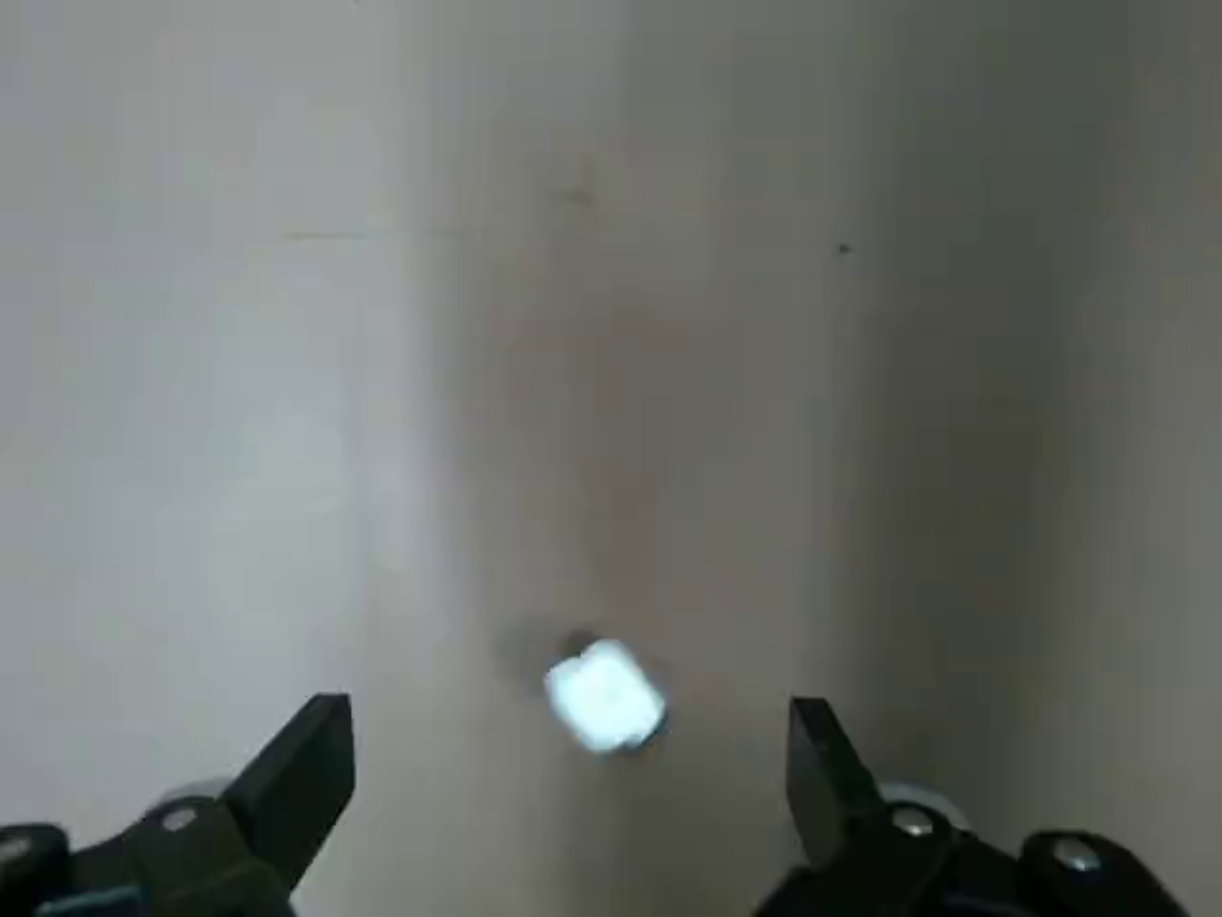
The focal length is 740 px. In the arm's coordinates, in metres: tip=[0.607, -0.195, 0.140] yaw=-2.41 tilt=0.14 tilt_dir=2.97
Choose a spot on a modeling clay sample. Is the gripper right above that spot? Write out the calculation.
Modeling clay sample: pixel (606, 698)
Spot straight below the gripper: (567, 514)
Offset right in the image ≈ 0.014 m
Offset up in the image ≈ -0.073 m
Image right, in the arm's axes = (cos(yaw), sin(yaw)) = (cos(-2.41), sin(-2.41)) = (-0.744, -0.668)
Image up, in the arm's axes = (-sin(yaw), cos(yaw)) = (0.668, -0.744)
Move = offset right × image right + offset up × image up = 0.014 × (-0.744, -0.668) + (-0.073) × (0.668, -0.744) = (-0.059, 0.045) m
Target = tip + move = (0.607, -0.195) + (-0.059, 0.045) = (0.548, -0.150) m
Length of the move = √((-0.059)² + 0.045²) = 0.074 m
Lined up (within 0.02 m)? 0.074 ≥ 0.02, so no
